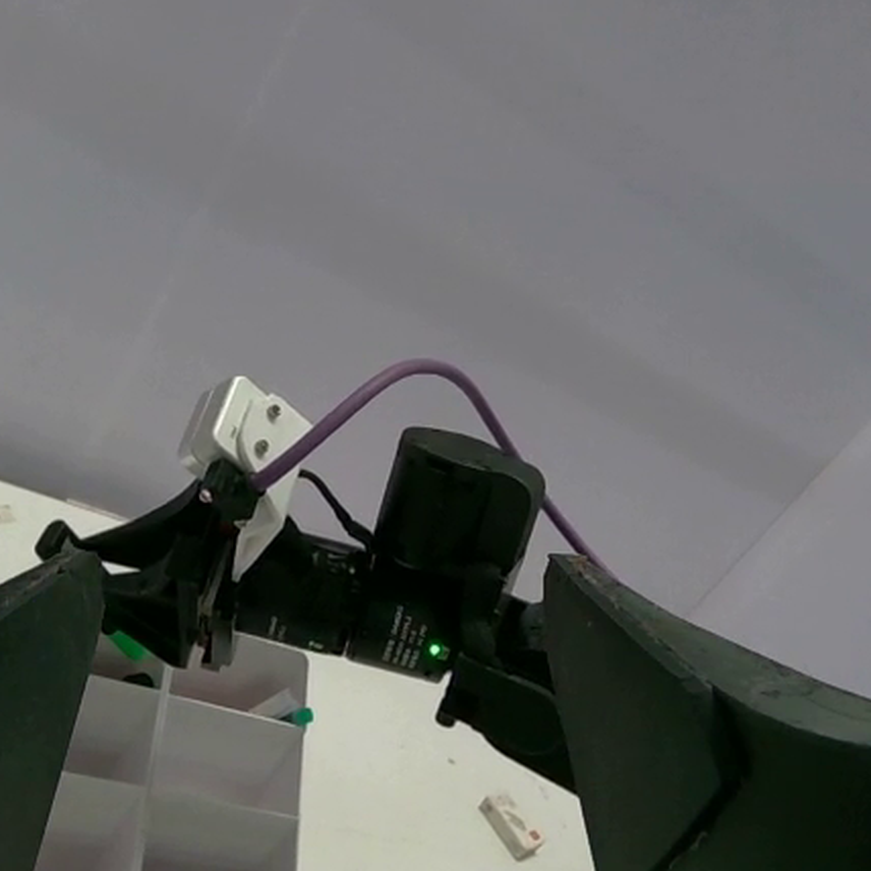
Query: If I wanted my jaws lined up with the white four-compartment organizer box seen at (169,847), how far would I slide sideways? Tell me briefly.
Result: My estimate is 9.8 cm left.
Query: How much more forward travel do the fingers need to be level with the white four-compartment organizer box seen at (169,847)? Tell me briefly.
Result: Around 4.5 cm to go.
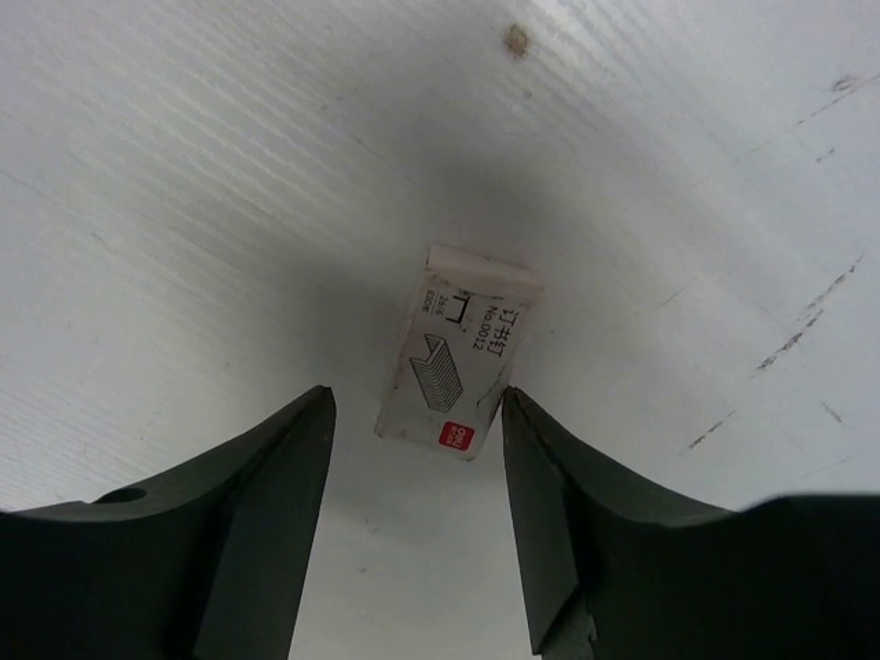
Query: If I wanted my jaws lined up with the box seen at (475,301), how far would I slide sideways? Tell me briefly.
Result: My estimate is 1.4 cm right.
Query: How much more forward travel do the fingers need to be level with the box seen at (475,301)? Tell me briefly.
Result: Around 0.6 cm to go.
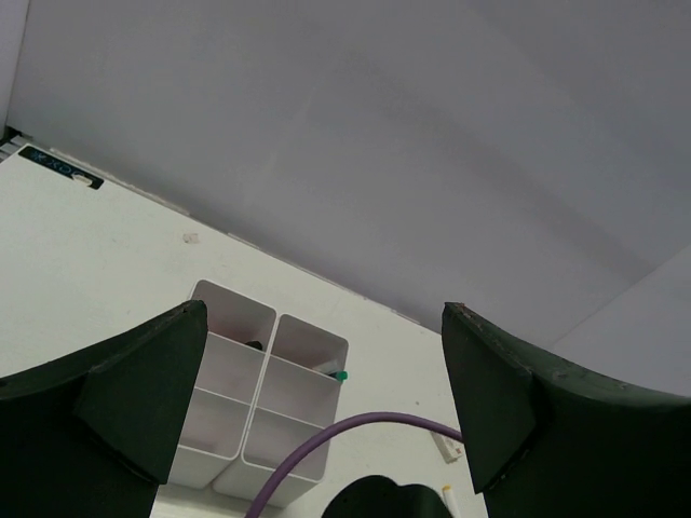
Query: If I wanted my jaws lined up with the white four-compartment organizer box seen at (248,385), how far would I slide sideways? Tell me briefly.
Result: My estimate is 8.8 cm left.
Query: How much more forward travel do the fingers need to be level with the white four-compartment organizer box seen at (248,385)? Tell me briefly.
Result: Around 9.9 cm to go.
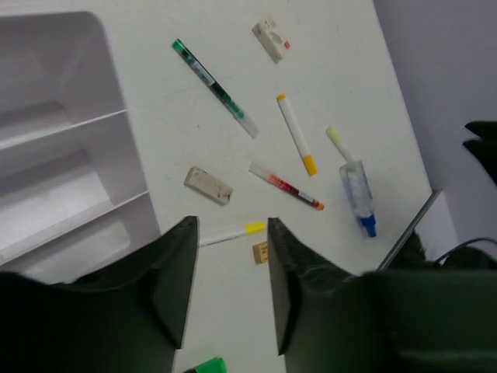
Query: If I wanted my jaws lined up with the beige eraser block seen at (261,248), how far would I slide sideways? Tell me briefly.
Result: My estimate is 2.7 cm right.
Query: How much more forward travel do the fingers need to be level with the red pen seen at (262,172)? Tell me briefly.
Result: Around 18.1 cm to go.
